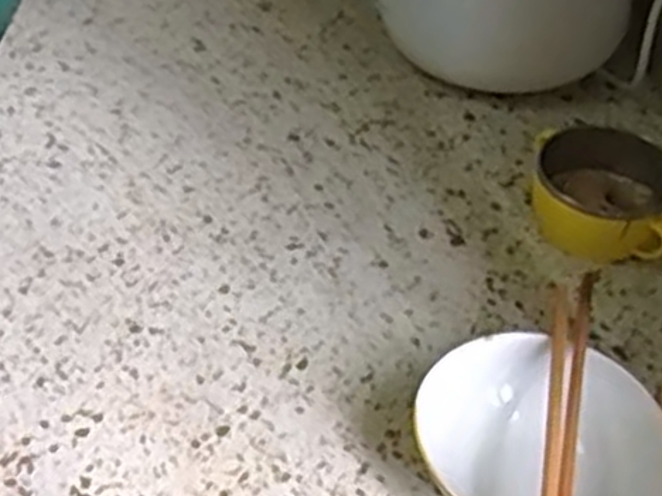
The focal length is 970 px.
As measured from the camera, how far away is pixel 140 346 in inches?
24.52

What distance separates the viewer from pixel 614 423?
54.3 cm

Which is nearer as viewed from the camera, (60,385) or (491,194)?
(60,385)

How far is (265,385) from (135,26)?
1.432 feet

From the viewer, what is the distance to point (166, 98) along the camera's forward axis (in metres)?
0.812

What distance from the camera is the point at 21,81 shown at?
2.694 ft

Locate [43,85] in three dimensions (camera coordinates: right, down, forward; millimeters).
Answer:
(-249, -140, 823)

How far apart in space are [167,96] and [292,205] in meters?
0.170

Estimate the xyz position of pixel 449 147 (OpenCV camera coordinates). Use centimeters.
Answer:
(9.3, -8.0, 78.1)

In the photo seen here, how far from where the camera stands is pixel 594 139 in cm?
71.0

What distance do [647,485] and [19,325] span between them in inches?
15.64

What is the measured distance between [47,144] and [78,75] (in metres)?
0.096

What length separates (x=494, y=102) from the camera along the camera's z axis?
817 millimetres

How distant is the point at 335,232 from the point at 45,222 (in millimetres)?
214

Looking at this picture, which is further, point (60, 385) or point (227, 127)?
point (227, 127)

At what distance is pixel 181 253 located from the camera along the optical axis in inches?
26.97

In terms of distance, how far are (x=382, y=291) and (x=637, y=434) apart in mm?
199

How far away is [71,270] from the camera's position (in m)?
0.671

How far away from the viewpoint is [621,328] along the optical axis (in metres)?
0.655

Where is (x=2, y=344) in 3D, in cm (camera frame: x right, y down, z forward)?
(-21.6, 6.3, 62.0)
